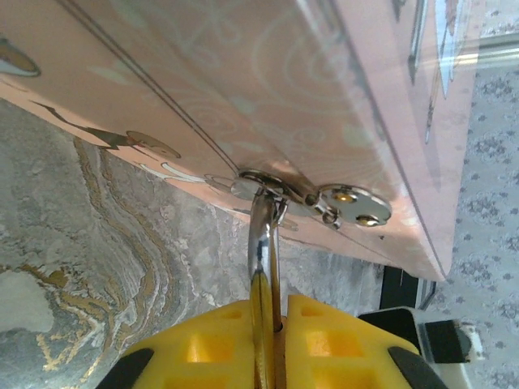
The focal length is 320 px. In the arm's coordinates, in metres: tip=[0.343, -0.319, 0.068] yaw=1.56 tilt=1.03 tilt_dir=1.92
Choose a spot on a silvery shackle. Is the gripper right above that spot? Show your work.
Silvery shackle: at (264, 231)
Going straight down, the gripper lands at: (159, 278)
Gap right in the picture ≈ -0.017 m (measured parallel to the ground, though from here the point appears right of the landing spot)
Gap up in the picture ≈ 0.031 m
Picture right, in the arm's axes = (cos(yaw), sin(yaw)) = (cos(1.56), sin(1.56)) = (0.011, 1.000)
Picture up, in the arm's axes = (-sin(yaw), cos(yaw)) = (-1.000, 0.011)
Move = gap right · picture right + gap up · picture up = -0.017 · (0.011, 1.000) + 0.031 · (-1.000, 0.011) = (-0.031, -0.017) m
Target = tip + move = (0.343, -0.319) + (-0.031, -0.017) = (0.312, -0.336) m
Distance to move = √((-0.031)² + (-0.017)²) = 0.035 m
Lined up (within 0.02 m)? 0.035 ≥ 0.02, so no
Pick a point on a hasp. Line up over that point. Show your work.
Hasp: at (349, 203)
Going straight down, the gripper lands at: (159, 278)
Gap right in the picture ≈ -0.005 m (measured parallel to the ground, though from here the point appears right of the landing spot)
Gap up in the picture ≈ 0.037 m
Picture right, in the arm's axes = (cos(yaw), sin(yaw)) = (cos(1.56), sin(1.56)) = (0.011, 1.000)
Picture up, in the arm's axes = (-sin(yaw), cos(yaw)) = (-1.000, 0.011)
Move = gap right · picture right + gap up · picture up = -0.005 · (0.011, 1.000) + 0.037 · (-1.000, 0.011) = (-0.037, -0.005) m
Target = tip + move = (0.343, -0.319) + (-0.037, -0.005) = (0.306, -0.324) m
Distance to move = √((-0.037)² + (-0.005)²) = 0.037 m
Lined up already (within 0.02 m)? 0.037 ≥ 0.02, so no
